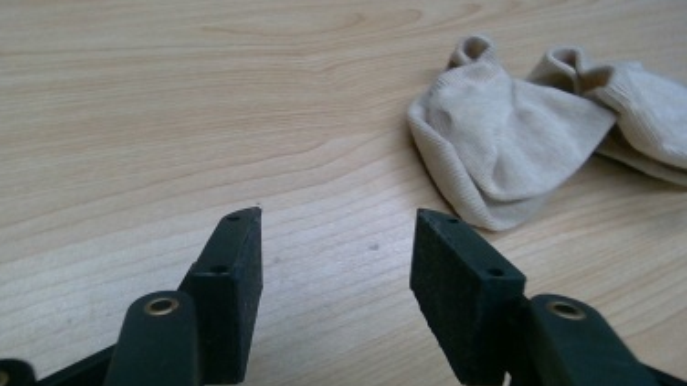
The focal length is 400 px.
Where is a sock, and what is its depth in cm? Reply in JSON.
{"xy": [508, 132], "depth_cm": 16.7}
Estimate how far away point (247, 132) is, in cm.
17.7
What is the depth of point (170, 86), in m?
0.186
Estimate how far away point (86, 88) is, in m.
0.178
